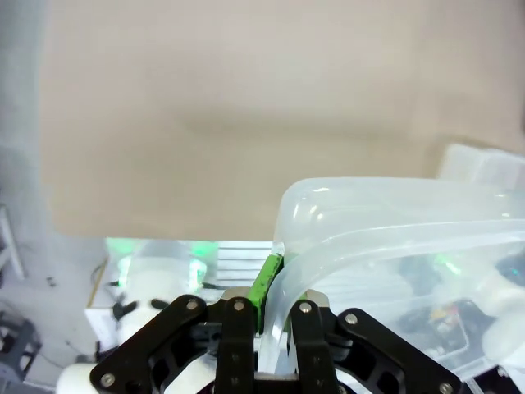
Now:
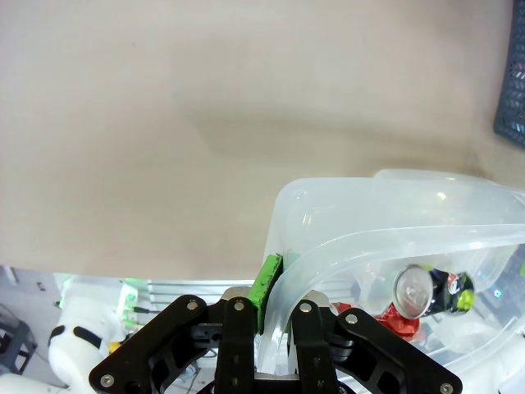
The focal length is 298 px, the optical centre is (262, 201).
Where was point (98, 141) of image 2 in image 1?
[229, 92]
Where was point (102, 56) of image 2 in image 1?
[245, 11]
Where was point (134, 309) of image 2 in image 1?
[203, 284]
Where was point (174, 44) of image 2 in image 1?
[313, 15]
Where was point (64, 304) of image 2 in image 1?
[128, 281]
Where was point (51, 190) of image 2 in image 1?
[160, 140]
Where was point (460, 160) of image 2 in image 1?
[500, 139]
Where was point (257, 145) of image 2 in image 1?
[370, 111]
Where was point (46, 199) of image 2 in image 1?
[150, 151]
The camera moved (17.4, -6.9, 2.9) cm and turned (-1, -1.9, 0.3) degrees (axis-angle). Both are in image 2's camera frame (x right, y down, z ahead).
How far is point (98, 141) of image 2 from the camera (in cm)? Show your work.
In image 1: (229, 92)
Lens distortion: too large to triangulate
Depth by eye ≈ 32.7 cm
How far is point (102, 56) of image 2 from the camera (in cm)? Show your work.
In image 1: (245, 11)
Lens distortion: too large to triangulate
Depth by eye ≈ 28.1 cm
